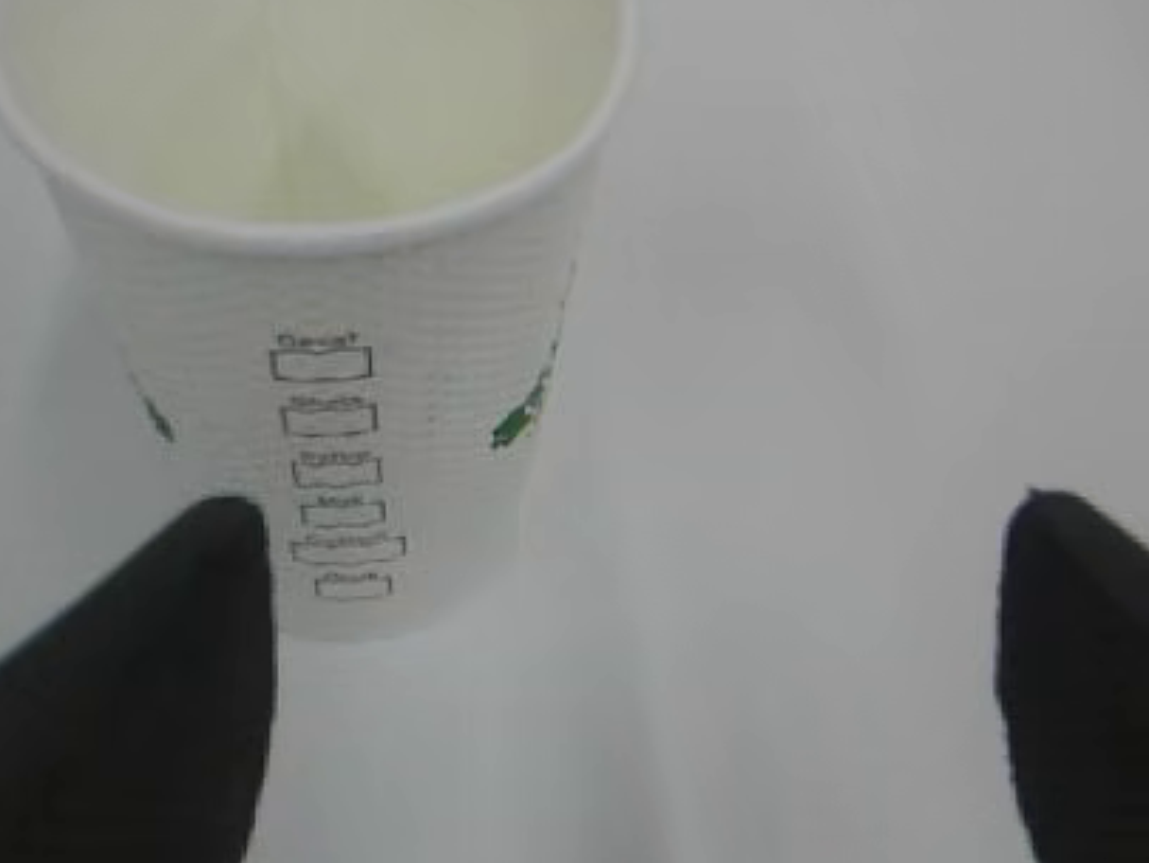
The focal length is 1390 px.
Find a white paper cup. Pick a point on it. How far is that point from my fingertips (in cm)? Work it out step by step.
Where the fingertips would meet: at (636, 600), depth ~ 12.0 cm
White paper cup: at (347, 376), depth ~ 17.3 cm
Forward = object depth - fingertip depth = 17.3 - 12.0 = 5.3 cm
Right of the fingertips ~ -3.5 cm
Down from the fingertips ~ -1.4 cm
Total distance = sqrt(forward**2 + right**2 + down**2) = sqrt(5.3**2 + (-3.5)**2 + (-1.4)**2) = 6.5 cm
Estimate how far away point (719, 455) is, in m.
0.278
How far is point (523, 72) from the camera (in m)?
0.217
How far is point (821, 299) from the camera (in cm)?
30.9
